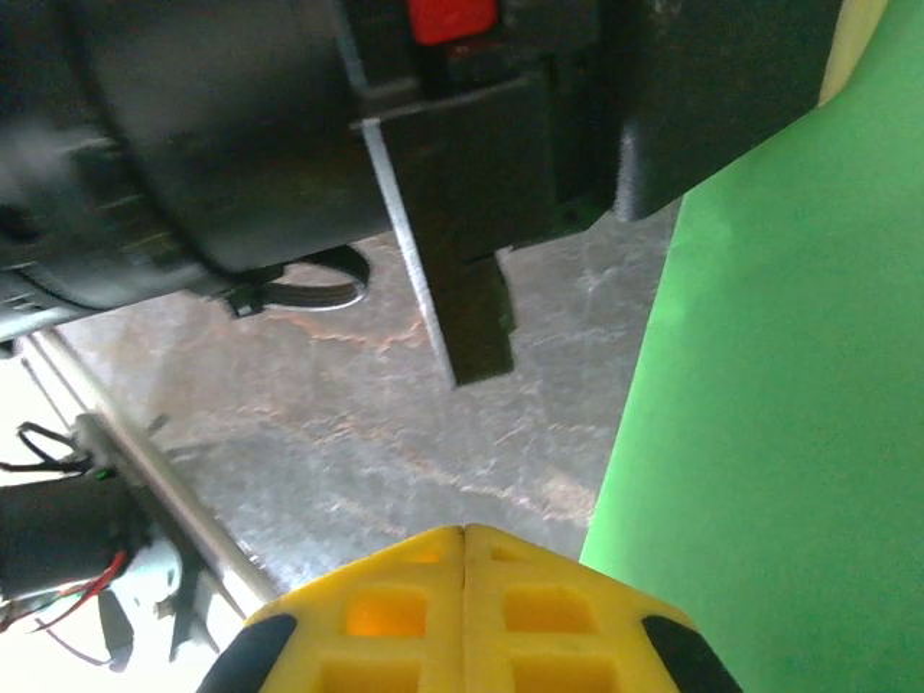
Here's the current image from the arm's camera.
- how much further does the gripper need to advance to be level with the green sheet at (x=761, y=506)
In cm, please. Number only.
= 2.0
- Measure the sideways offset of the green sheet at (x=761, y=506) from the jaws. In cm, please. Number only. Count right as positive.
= +6.0
